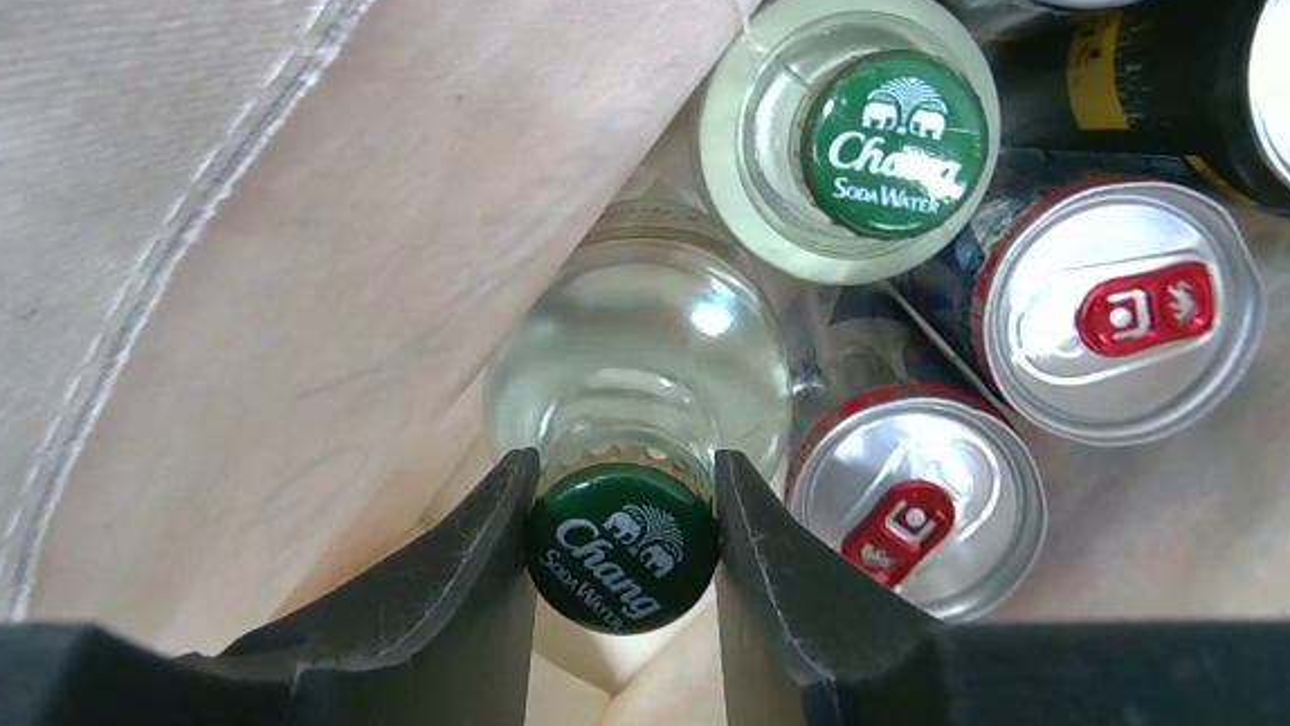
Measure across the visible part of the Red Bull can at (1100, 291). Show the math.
Real span ≈ 5.0 cm
Endpoints: (1008, 404), (1185, 189)
Span in pixels = √((1185 - 1008)² + (404 - 189)²) = 278 px
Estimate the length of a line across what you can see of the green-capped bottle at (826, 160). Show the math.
Real span ≈ 5.9 cm
Endpoints: (753, 253), (945, 12)
Span in pixels = √((945 - 753)² + (253 - 12)²) = 308 px
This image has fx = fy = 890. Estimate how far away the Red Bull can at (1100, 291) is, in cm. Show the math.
Depth = focal length × real span / span in pixels = 890 × 5.0 / 278 = 16.0 cm
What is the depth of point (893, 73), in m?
0.123
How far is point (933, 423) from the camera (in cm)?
17.4
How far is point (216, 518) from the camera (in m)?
0.122
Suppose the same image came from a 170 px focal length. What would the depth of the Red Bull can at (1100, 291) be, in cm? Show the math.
Depth = focal length × real span / span in pixels = 170 × 5.0 / 278 = 3.1 cm
